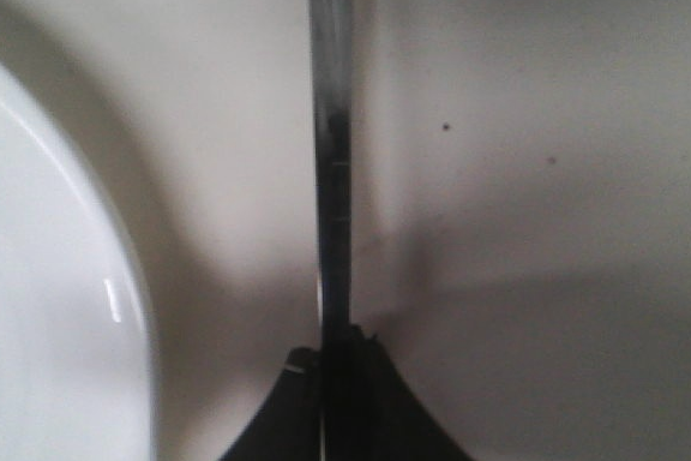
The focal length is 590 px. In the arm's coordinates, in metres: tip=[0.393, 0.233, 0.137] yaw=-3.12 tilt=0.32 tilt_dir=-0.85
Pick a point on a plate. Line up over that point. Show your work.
Plate: at (50, 354)
Spot straight below the gripper: (343, 391)
Error right in the image ≈ -0.070 m
Error up in the image ≈ 0.003 m
Image right, in the arm's axes = (cos(yaw), sin(yaw)) = (cos(-3.12), sin(-3.12)) = (-1.000, -0.022)
Image up, in the arm's axes = (-sin(yaw), cos(yaw)) = (0.022, -1.000)
Move = error right · image right + error up · image up = -0.070 · (-1.000, -0.022) + 0.003 · (0.022, -1.000) = (0.070, -0.001) m
Target = tip + move = (0.393, 0.233) + (0.070, -0.001) = (0.463, 0.232) m
Distance to move = √(0.070² + (-0.001)²) = 0.070 m
Already lined up (within 0.02 m)? 0.070 ≥ 0.02, so no
